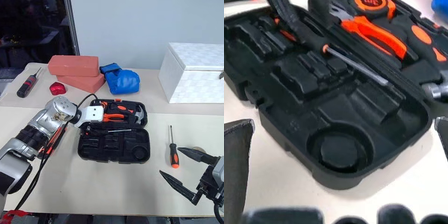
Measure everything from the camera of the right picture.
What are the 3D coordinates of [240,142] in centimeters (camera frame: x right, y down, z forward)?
(-2.8, 0.9, 8.7)

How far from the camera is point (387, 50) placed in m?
0.36

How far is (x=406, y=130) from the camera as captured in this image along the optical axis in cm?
28.4

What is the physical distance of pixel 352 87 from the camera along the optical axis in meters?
0.31

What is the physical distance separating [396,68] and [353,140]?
110mm

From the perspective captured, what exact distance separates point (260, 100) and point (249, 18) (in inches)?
5.36

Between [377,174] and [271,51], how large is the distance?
177mm

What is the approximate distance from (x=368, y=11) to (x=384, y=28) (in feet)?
0.13

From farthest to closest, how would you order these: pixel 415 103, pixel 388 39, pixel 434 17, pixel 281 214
pixel 434 17 > pixel 388 39 > pixel 415 103 > pixel 281 214

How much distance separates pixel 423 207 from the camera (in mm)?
244

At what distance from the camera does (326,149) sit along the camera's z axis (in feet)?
0.82

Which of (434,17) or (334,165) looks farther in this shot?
(434,17)

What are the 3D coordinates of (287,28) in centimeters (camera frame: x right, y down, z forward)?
(-5.7, -9.9, 34.8)

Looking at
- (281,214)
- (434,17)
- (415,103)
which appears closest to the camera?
(281,214)

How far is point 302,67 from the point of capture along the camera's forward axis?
319 mm

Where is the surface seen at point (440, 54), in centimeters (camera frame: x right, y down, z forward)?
(12.9, -7.0, 36.8)

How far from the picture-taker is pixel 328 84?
0.31 meters

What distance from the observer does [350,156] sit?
24.9 centimetres

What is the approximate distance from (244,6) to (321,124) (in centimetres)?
24.4

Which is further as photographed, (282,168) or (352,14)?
(352,14)

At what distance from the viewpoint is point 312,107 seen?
0.926ft

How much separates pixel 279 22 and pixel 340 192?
22.5 cm
